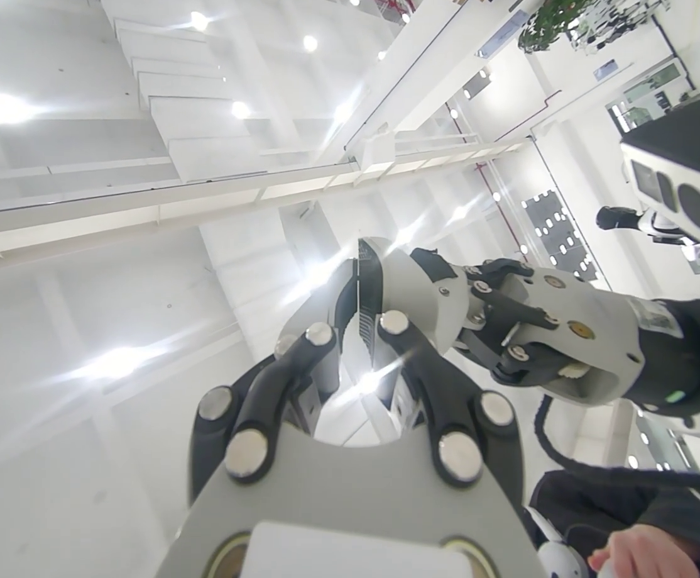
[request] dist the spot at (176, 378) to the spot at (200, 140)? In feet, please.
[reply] 13.7
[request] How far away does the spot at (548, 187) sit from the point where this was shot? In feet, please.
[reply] 21.2
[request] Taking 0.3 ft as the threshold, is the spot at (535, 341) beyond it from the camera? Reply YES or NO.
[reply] YES
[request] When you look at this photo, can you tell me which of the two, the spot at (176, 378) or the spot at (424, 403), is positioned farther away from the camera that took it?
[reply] spot at (176, 378)
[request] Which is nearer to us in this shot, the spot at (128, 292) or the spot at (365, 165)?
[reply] spot at (128, 292)
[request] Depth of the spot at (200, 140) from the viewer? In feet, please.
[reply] 15.6
